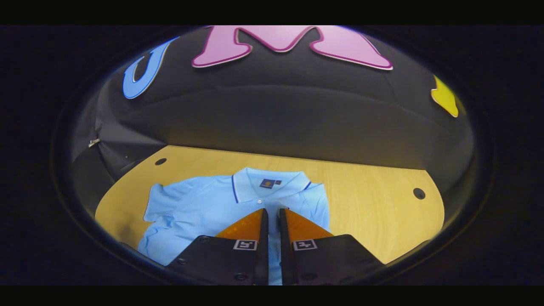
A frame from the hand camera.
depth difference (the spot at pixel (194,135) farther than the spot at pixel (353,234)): 20.6 cm.
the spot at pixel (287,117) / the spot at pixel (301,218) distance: 21.7 cm.
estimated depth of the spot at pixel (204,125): 31.6 cm.
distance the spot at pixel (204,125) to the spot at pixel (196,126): 3.6 cm.
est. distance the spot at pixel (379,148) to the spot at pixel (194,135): 56.8 cm.
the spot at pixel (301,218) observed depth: 11.6 cm.
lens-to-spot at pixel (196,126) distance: 32.5 cm.
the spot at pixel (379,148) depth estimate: 24.2 cm.
